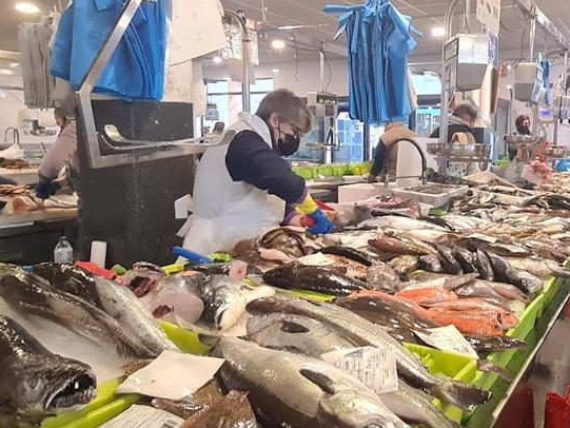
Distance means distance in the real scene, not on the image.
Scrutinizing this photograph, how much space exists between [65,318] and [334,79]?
16690 millimetres

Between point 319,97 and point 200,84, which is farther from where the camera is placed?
point 319,97

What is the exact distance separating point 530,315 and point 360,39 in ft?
10.3

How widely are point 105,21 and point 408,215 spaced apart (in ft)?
6.35

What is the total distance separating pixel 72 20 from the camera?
2.43 meters

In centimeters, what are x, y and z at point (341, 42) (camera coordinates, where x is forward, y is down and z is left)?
(1359, -454, -160)

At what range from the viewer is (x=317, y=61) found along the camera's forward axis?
1731 cm

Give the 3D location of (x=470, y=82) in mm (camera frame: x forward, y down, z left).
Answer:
(4467, -1205, -1708)

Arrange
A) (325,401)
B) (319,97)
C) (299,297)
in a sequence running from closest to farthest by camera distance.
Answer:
(325,401)
(299,297)
(319,97)

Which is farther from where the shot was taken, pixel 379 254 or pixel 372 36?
pixel 372 36

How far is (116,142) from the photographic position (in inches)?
91.9

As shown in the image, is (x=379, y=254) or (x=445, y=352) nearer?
(x=445, y=352)

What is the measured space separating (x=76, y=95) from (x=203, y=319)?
1.31 m

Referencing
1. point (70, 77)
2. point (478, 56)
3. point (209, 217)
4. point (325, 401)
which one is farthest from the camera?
point (478, 56)

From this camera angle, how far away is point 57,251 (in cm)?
361

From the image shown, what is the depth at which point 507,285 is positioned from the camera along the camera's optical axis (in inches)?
79.0

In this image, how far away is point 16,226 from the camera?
4.04 metres

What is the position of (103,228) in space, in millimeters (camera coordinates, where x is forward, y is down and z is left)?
(3718, 82, 1103)

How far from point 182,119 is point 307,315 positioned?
2550 millimetres

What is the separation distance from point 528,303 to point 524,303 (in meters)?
0.02

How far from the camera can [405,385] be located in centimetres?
113

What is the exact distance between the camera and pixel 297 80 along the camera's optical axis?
17803 mm

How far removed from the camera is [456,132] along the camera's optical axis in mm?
5667
